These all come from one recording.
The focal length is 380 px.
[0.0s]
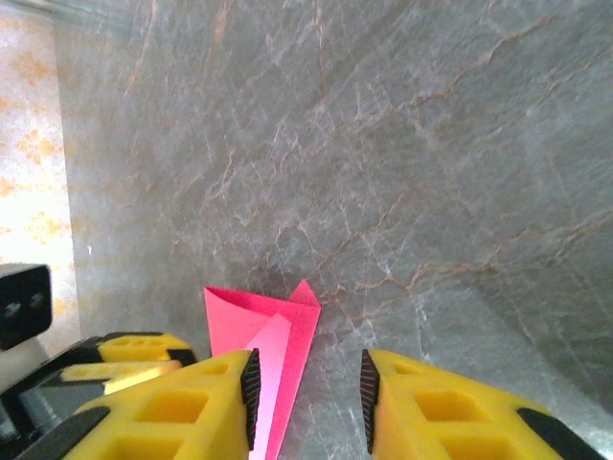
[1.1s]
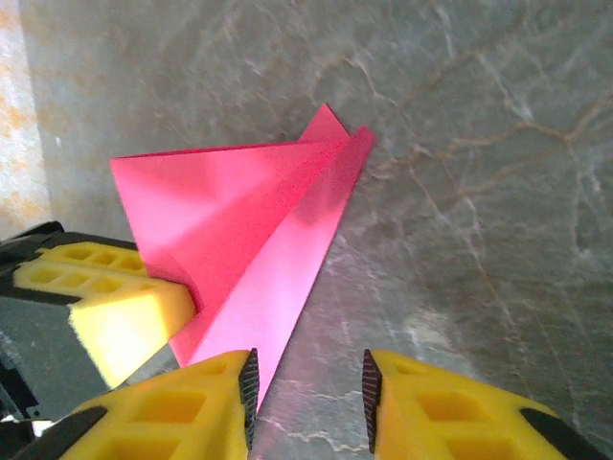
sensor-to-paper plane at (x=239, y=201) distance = 12.1 cm
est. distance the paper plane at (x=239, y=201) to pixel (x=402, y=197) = 5.2 cm
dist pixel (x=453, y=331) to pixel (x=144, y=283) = 10.7 cm
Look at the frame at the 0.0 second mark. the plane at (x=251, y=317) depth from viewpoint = 17.5 cm
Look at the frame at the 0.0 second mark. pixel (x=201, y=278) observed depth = 24.9 cm
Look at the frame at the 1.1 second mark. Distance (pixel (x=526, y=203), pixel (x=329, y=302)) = 7.2 cm
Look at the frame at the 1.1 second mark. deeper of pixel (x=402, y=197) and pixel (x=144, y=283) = pixel (x=144, y=283)
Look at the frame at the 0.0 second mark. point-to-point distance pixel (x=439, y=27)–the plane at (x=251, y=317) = 13.8 cm
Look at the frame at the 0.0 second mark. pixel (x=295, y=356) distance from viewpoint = 16.8 cm
